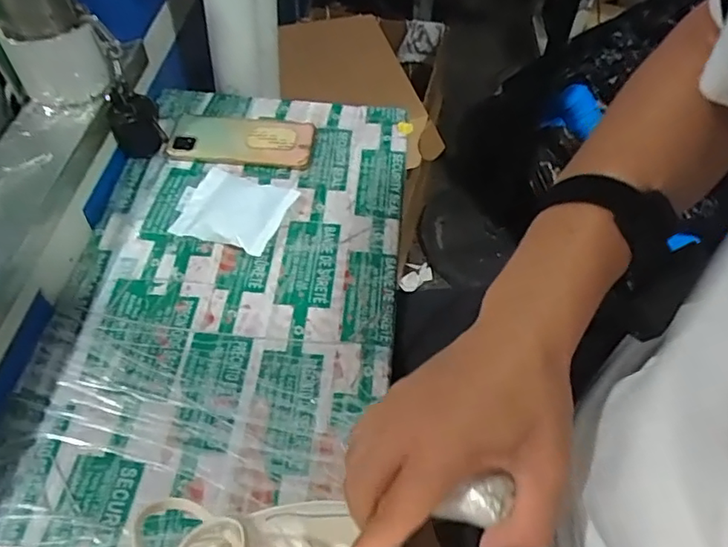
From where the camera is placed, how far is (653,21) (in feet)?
5.296

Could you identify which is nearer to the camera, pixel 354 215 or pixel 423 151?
pixel 354 215

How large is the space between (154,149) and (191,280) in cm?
20.5

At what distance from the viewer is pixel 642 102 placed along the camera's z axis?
1.190 ft

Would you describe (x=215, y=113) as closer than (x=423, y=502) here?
No

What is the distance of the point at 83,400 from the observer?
48.4 centimetres

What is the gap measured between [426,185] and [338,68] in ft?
1.176

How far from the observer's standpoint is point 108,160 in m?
0.639

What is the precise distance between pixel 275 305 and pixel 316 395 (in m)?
0.101

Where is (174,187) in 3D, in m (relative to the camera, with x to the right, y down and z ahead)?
(-0.211, -0.096, 0.642)

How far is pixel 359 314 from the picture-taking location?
0.550 m

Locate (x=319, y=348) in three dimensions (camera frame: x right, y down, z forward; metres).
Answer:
(-0.041, 0.068, 0.525)

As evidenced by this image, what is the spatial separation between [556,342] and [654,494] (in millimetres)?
95

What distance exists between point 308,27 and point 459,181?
527mm

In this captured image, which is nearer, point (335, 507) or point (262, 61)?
point (335, 507)

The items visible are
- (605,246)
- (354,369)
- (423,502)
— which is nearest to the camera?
(423,502)

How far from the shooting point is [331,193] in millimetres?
646

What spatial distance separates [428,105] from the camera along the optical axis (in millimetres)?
1208

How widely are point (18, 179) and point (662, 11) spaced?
1.721m

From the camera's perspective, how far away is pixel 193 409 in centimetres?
48.2

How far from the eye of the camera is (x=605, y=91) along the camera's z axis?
146.4cm

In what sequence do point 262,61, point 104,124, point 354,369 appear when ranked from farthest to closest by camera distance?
1. point 262,61
2. point 104,124
3. point 354,369

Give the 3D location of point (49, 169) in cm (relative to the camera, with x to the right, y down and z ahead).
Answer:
(-29.8, -9.9, 54.5)
